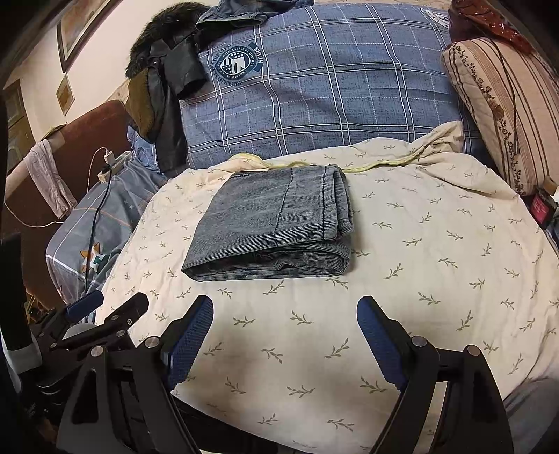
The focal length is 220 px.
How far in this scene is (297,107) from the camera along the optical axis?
443 millimetres

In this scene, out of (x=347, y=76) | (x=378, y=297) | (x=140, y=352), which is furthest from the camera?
(x=347, y=76)

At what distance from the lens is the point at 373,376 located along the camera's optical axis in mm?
156

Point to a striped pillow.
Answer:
(503, 108)

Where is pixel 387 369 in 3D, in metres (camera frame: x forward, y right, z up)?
(0.071, 0.044, -0.055)

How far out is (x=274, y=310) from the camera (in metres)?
0.234

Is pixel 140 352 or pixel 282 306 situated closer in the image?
pixel 140 352

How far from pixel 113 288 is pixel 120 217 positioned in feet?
0.864

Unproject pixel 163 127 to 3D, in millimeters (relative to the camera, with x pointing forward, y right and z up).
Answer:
(527, -370, 344)

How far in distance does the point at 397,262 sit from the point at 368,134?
0.332m

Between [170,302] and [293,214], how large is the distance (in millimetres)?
223

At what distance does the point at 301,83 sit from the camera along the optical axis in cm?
40.3

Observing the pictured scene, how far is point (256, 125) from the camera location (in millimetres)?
489

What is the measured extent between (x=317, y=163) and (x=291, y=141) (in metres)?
0.097

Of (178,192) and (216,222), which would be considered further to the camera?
(178,192)

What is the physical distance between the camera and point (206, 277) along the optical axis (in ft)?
0.944

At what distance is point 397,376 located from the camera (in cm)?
6.2

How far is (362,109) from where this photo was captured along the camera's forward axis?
39.3 centimetres
